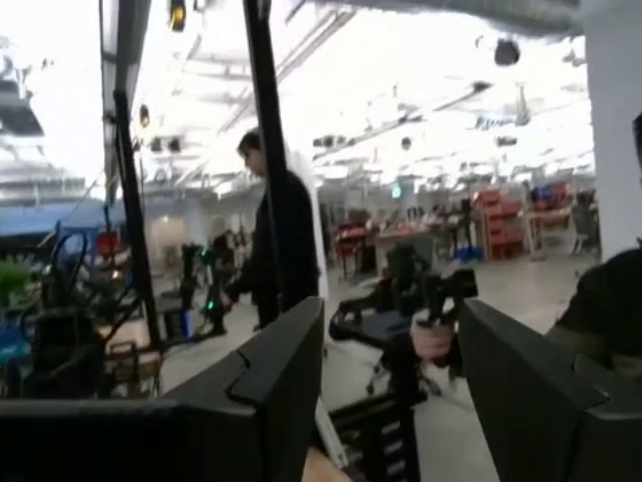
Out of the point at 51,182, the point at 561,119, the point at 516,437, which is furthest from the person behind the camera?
the point at 561,119

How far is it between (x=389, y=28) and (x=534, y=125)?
7.981ft

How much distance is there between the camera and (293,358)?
0.07 metres

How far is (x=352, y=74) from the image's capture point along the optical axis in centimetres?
470.9

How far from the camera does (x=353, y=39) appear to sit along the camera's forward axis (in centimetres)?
402.8

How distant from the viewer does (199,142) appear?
16.644 ft

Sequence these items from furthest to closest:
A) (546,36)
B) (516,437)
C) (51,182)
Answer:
(51,182), (546,36), (516,437)

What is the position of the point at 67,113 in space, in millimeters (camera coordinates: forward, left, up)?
(4768, 2634, 1335)

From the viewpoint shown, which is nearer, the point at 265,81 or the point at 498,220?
the point at 265,81

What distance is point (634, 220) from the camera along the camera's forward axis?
132.83 inches

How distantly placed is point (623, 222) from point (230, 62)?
402.1 cm

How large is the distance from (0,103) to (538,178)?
5828 mm

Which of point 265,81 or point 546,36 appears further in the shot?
point 546,36

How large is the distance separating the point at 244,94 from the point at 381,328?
4.56m

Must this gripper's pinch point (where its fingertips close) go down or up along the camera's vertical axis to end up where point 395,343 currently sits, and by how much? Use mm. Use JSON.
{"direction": "down", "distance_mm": 207}

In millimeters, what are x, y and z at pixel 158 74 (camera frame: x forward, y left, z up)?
(4407, 1580, 1634)

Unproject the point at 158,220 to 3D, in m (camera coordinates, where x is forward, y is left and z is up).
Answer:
(4.884, 1.750, 0.224)

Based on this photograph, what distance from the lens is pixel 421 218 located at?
5292 millimetres

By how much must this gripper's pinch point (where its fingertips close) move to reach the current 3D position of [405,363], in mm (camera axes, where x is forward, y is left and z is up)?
(846, -171, -254)

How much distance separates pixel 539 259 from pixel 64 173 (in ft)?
18.32

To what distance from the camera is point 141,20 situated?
2382mm

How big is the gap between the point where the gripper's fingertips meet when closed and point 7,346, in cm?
250.3

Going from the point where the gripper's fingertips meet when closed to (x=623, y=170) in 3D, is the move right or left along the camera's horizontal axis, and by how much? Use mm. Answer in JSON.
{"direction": "right", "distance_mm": 2501}

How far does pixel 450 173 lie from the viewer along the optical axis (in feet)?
17.32

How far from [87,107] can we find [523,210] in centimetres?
514.8

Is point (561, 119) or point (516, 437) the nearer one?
point (516, 437)

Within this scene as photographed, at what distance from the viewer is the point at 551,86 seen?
4.96m
